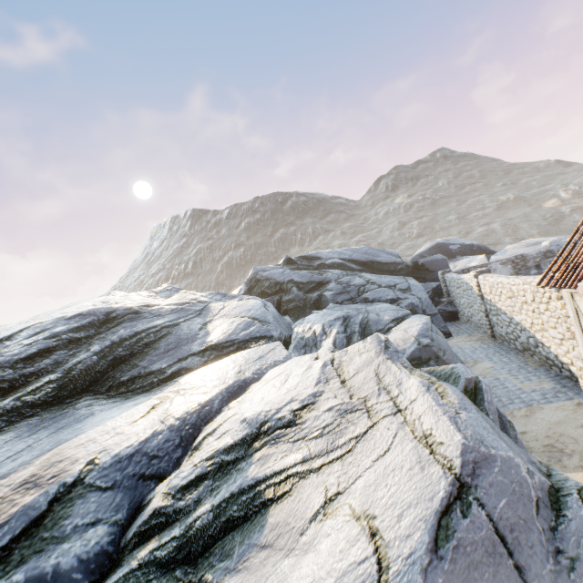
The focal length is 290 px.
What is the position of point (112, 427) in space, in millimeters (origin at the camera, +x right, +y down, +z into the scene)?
(-3536, 2690, 5758)

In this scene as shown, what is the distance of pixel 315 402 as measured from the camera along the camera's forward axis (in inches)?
165

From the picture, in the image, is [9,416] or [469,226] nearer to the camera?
[9,416]

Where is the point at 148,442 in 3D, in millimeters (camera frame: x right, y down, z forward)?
(-2482, 2624, 5074)

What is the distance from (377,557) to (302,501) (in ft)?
3.29

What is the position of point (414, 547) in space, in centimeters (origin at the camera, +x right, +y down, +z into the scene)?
(86, 179, 204)

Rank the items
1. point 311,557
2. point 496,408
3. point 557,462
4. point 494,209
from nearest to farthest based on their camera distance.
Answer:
point 311,557 → point 496,408 → point 557,462 → point 494,209

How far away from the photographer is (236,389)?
6371 mm

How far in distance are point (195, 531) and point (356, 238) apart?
79112 mm

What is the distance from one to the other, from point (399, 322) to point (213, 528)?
33.9 feet

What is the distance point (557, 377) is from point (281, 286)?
13943 millimetres

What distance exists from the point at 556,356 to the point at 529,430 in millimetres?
3359

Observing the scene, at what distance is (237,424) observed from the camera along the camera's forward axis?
4512 mm

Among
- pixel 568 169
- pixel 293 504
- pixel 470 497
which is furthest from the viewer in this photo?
pixel 568 169

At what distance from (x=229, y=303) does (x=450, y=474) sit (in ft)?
40.1

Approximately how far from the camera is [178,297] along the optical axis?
14953 mm

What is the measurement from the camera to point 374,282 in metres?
18.2

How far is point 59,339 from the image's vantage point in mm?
9516

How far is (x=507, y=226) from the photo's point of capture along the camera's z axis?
5178 cm

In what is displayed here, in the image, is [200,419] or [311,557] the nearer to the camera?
[311,557]

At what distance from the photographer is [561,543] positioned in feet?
6.89

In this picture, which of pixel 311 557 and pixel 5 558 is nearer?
pixel 311 557

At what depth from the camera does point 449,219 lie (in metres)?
67.2
